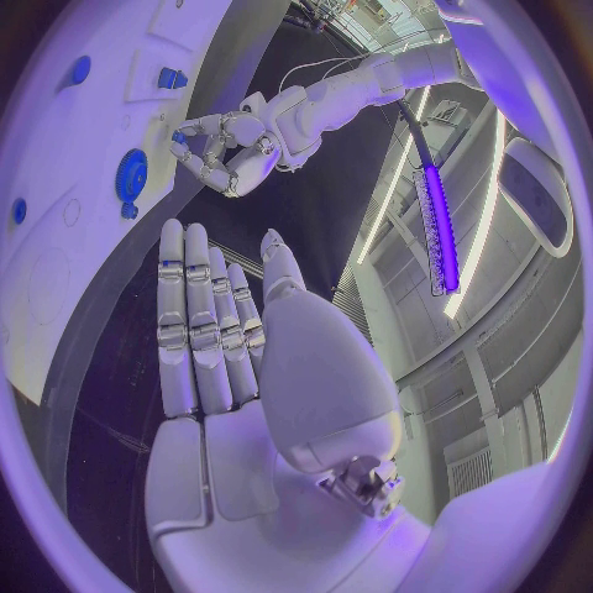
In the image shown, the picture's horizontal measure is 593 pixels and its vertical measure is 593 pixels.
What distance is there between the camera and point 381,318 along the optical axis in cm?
204.6

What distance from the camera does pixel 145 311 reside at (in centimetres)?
57.8

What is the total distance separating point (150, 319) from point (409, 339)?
2987 millimetres

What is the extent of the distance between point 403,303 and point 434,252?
94.21 inches

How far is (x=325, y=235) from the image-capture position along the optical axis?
1063 mm

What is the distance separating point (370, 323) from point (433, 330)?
109.4 centimetres

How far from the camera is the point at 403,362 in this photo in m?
1.893

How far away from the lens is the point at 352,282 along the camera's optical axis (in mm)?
1992

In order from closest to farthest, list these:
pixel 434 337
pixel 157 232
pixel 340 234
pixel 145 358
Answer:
pixel 157 232 < pixel 145 358 < pixel 340 234 < pixel 434 337

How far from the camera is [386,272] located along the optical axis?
8.911ft

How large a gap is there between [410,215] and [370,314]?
1.630 meters

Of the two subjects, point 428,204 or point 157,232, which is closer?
point 157,232

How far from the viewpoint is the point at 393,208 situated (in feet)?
8.320

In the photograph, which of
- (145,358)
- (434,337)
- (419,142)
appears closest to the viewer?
(419,142)

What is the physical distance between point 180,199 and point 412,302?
290.5 centimetres

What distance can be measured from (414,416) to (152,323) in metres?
2.661

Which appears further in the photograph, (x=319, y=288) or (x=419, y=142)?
(x=319, y=288)

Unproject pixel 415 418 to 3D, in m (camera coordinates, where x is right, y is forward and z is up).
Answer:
(1.626, 1.571, -1.275)

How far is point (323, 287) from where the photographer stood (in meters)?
1.262

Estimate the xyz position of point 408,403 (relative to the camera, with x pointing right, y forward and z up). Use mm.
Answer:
(1451, 1580, -1063)

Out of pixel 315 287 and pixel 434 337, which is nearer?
pixel 315 287

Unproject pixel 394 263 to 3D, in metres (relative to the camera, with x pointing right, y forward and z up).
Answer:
(1.822, 2.548, 0.441)

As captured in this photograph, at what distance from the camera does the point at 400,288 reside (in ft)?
7.957
